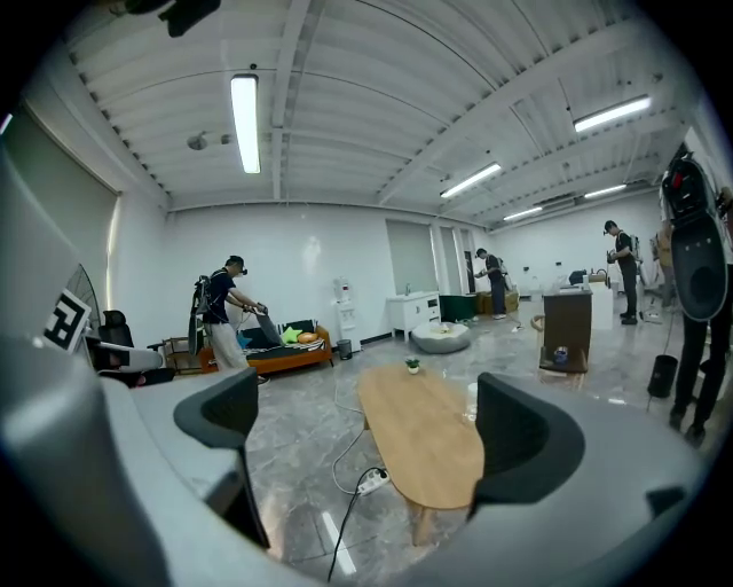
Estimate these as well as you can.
The point at 282,364 is how far from the camera, in feet?
6.3

Has the point at 301,158 got more than 20ft of space between it and the camera?
no

Report the depth value at the point at 433,197. In feet, please.
11.4

How much farther away does the point at 392,220 sit than the point at 344,194, in feet?
2.4

Range to the point at 394,134, in feet?
5.5

Camera-to-point at 503,231 range, in feet?
15.0

